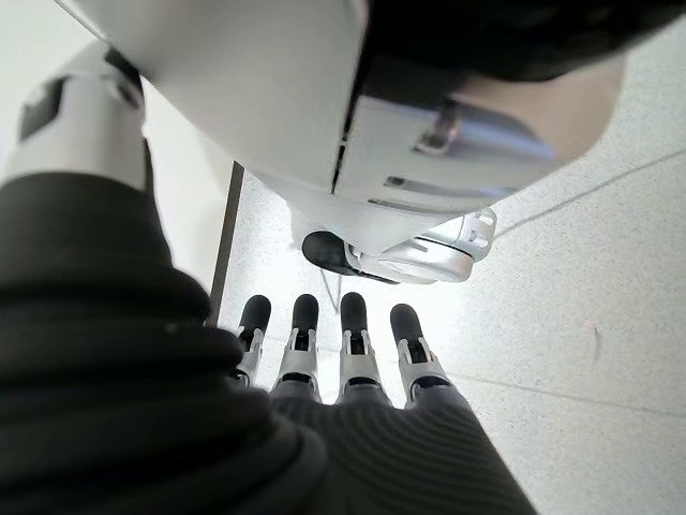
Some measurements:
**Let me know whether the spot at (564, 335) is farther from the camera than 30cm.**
yes

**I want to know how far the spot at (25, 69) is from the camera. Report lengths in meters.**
0.219m

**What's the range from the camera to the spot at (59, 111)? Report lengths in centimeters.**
6.6cm

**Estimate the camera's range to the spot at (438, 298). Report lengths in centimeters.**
55.0cm

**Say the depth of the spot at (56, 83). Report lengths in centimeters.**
7.0cm

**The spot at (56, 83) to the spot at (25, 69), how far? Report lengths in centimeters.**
21.4cm

